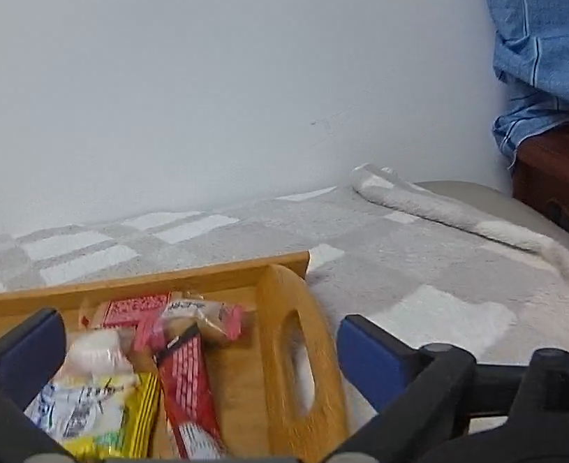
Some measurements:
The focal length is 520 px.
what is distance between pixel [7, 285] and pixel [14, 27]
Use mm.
346 millimeters

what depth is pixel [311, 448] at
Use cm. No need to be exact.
21 centimeters

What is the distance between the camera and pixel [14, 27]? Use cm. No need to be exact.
56 centimeters

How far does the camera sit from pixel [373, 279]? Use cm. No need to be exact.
39 centimeters

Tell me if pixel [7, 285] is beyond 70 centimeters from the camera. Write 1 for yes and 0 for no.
0

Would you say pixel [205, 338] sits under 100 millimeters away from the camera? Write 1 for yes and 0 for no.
0

